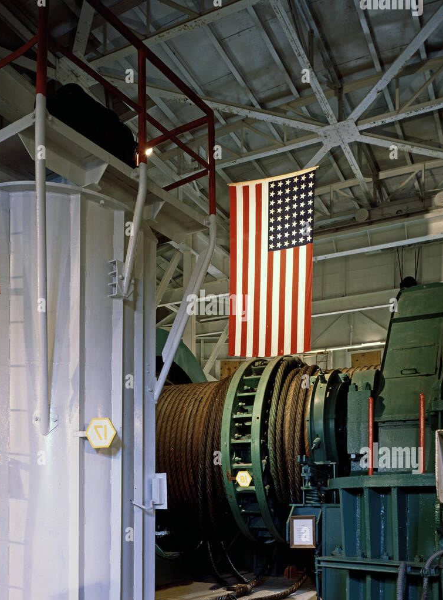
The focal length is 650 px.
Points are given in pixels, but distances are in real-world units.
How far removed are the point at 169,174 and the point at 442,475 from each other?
10126mm

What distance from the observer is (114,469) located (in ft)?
15.3

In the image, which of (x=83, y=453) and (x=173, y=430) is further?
(x=173, y=430)

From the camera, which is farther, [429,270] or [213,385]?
[429,270]

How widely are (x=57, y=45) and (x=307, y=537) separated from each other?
4.71 metres

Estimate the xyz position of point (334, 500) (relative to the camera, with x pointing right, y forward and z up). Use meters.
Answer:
(1.06, 6.03, -1.88)

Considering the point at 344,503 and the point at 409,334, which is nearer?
the point at 344,503

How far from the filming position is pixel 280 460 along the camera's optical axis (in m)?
8.42

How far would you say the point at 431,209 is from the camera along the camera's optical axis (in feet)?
48.7

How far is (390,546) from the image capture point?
4.40m

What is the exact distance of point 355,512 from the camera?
468 centimetres

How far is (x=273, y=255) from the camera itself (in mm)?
8496

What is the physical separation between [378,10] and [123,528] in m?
8.69

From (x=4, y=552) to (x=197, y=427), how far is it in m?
5.13

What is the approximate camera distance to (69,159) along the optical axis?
15.6 ft

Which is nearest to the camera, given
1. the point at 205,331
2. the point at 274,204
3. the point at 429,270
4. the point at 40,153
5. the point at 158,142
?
the point at 40,153

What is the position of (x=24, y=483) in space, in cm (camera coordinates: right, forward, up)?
(-134, 437, -125)

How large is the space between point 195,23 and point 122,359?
19.9 ft

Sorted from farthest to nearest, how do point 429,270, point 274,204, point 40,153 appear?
point 429,270 → point 274,204 → point 40,153

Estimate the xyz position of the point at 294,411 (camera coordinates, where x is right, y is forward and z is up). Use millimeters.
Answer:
(964, 8519, -1457)

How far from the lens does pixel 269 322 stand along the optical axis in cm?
844

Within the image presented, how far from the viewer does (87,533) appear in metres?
4.45

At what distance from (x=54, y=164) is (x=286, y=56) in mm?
7518
